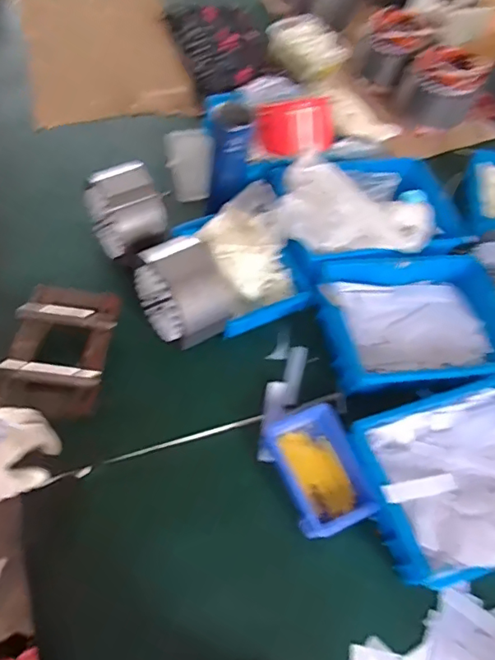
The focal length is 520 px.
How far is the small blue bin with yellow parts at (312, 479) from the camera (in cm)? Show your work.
Edge pixels: (294, 412), (343, 530)
Physical size ≈ 17.0 cm
Size in pixels = √((343 - 294)² + (530 - 412)²) = 128 px
Distance = focal length × physical size / size in pixels = 520 × 17.0 / 128 = 69.1 cm
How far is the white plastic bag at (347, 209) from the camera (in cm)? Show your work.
Edge pixels: (285, 176), (431, 238)
Physical size ≈ 24.3 cm
Size in pixels = √((431 - 285)² + (238 - 176)²) = 159 px
Distance = focal length × physical size / size in pixels = 520 × 24.3 / 159 = 79.5 cm
